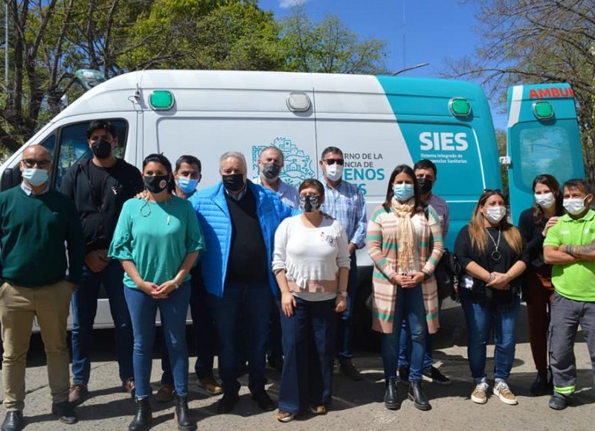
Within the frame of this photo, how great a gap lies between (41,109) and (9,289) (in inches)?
451

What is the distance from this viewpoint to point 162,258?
338cm

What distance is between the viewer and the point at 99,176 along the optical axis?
3.84 meters

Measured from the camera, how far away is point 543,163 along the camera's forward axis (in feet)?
19.1

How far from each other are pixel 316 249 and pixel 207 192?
3.05 ft

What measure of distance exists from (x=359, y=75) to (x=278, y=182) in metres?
1.76

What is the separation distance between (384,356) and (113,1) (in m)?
13.2

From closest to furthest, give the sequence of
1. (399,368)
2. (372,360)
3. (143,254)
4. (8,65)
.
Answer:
1. (143,254)
2. (399,368)
3. (372,360)
4. (8,65)

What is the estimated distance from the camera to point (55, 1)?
11.9 meters

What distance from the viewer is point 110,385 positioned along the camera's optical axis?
4.30 metres

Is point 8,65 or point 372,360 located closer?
point 372,360

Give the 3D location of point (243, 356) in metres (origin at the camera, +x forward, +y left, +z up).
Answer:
(4.35, 0.47, -1.22)

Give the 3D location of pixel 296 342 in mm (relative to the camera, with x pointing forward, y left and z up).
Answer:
(3562, 8, -895)

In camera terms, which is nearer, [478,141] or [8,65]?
[478,141]

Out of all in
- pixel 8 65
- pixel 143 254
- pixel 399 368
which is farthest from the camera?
pixel 8 65

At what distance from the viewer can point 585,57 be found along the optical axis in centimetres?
1260

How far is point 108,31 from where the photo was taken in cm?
1350

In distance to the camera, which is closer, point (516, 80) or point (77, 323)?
point (77, 323)

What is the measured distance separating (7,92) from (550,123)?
36.7 ft

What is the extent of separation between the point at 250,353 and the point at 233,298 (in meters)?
0.46

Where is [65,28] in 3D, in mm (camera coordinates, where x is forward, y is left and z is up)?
(12312, 5688, 4569)

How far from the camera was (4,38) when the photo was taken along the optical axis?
11.9m

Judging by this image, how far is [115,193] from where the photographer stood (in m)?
3.81
